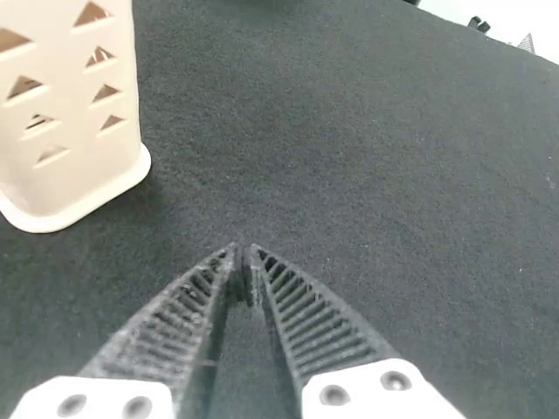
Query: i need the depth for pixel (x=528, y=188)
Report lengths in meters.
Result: 0.273 meters
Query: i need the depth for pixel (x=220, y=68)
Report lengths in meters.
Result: 0.274 meters
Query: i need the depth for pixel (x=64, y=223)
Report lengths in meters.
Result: 0.186 meters
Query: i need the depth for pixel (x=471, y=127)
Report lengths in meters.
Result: 0.297 meters
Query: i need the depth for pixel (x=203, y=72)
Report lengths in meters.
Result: 0.268 meters
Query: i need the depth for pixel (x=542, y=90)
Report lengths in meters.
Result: 0.351 meters
